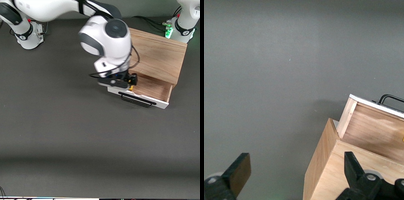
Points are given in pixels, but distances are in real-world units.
direct distance the spot at x=324, y=87–the spot at x=254, y=55: 0.271 m.
direct distance the spot at x=384, y=92–the spot at x=268, y=101: 0.425 m.
direct distance the spot at x=388, y=6–the spot at x=332, y=67: 0.265 m.
